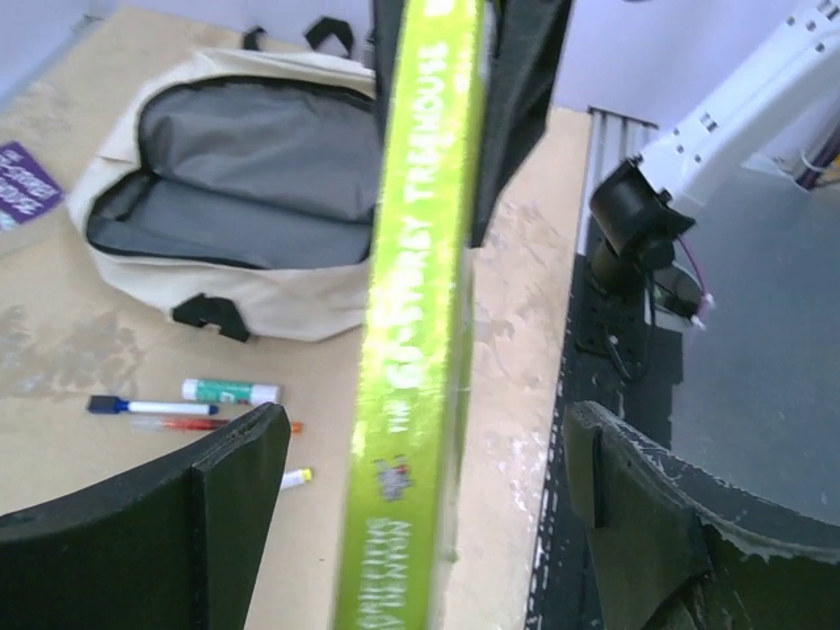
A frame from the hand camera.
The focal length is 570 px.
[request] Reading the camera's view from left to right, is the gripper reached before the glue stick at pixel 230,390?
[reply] no
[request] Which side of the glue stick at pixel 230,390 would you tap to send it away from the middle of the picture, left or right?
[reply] right
